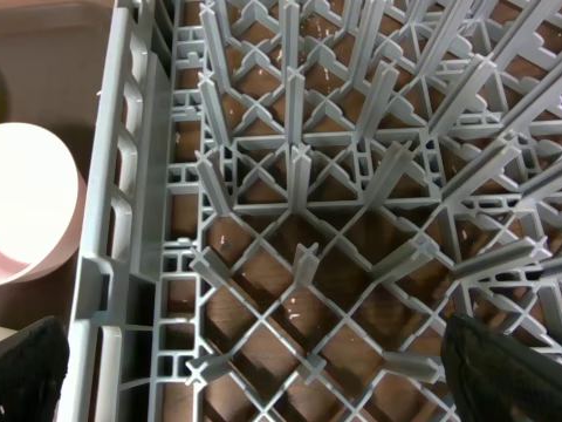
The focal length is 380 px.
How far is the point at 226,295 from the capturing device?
26.7cm

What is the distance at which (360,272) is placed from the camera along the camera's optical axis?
0.887 feet

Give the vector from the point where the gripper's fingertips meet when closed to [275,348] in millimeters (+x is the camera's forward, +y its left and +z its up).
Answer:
(163, -5, -58)

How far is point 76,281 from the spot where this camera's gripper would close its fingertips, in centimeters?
11.8

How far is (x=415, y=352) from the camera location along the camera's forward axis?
25.4 centimetres

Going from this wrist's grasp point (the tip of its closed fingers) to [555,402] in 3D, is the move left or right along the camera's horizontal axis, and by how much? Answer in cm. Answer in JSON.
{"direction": "right", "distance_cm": 5.3}

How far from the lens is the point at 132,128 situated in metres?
0.234

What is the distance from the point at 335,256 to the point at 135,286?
13.7 cm

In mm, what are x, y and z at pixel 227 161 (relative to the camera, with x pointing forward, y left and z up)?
(284, 40, 37)

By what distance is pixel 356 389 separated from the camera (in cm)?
25.0

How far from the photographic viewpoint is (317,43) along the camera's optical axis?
1.031 ft

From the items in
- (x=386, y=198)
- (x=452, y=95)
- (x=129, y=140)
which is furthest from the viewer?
(x=386, y=198)

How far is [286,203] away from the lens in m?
0.273

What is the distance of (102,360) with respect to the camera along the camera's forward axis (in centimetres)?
19.0

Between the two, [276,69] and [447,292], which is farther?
[276,69]

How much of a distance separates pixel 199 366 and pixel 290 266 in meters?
0.090

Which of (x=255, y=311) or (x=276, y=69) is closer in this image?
(x=255, y=311)

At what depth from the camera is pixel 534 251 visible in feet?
0.609

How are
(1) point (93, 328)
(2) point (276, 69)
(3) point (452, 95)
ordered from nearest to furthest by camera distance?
(1) point (93, 328) → (3) point (452, 95) → (2) point (276, 69)

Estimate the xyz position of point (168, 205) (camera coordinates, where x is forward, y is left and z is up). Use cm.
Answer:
(27.6, 8.4, 0.4)

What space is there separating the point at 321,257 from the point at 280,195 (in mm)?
55

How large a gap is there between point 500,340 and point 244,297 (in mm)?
195

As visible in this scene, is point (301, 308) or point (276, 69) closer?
point (301, 308)

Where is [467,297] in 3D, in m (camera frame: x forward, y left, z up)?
(0.256, -0.120, -0.056)

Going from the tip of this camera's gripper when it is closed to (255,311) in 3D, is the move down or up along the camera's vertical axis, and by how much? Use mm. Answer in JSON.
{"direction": "down", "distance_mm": 33}

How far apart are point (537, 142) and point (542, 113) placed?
3.1 centimetres

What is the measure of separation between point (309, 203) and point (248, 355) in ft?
0.370
